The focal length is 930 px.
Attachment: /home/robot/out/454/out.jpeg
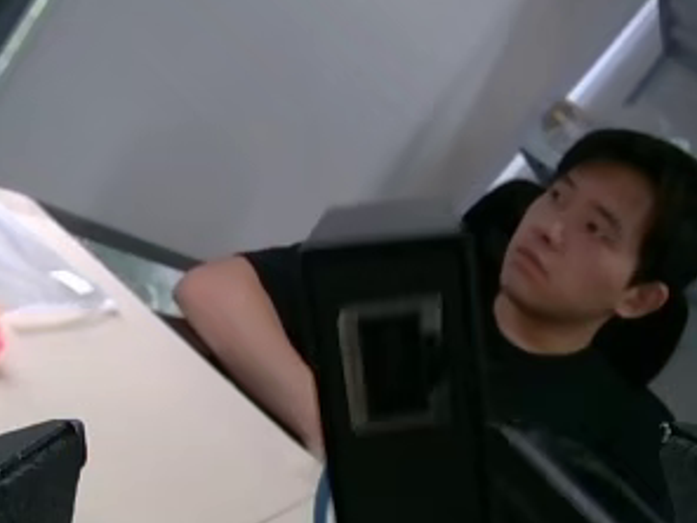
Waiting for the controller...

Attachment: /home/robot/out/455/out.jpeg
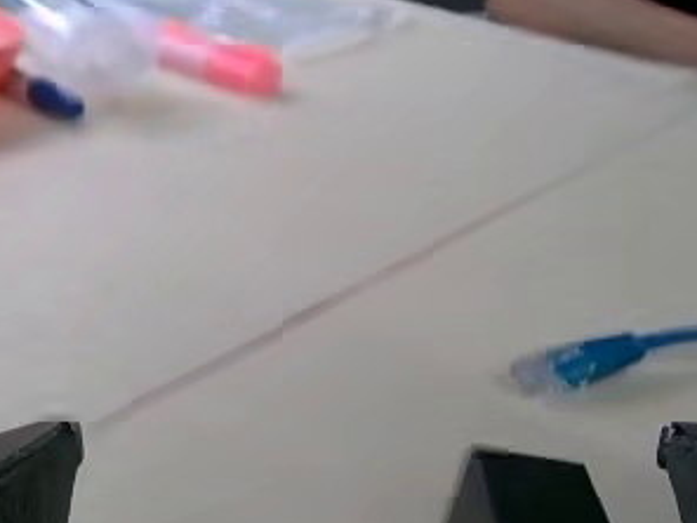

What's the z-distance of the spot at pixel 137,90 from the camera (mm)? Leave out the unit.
532
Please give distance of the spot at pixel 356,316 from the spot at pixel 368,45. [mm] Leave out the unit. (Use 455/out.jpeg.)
436
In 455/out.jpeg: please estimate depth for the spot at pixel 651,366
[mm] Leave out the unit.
298
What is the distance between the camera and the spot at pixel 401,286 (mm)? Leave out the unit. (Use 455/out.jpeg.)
335
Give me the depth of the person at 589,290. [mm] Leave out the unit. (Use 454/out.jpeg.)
1090
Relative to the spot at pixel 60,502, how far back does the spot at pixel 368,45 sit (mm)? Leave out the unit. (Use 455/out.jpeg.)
617
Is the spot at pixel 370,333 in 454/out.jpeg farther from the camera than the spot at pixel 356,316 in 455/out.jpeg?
no
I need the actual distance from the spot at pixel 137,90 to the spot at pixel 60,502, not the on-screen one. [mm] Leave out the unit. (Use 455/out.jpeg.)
466
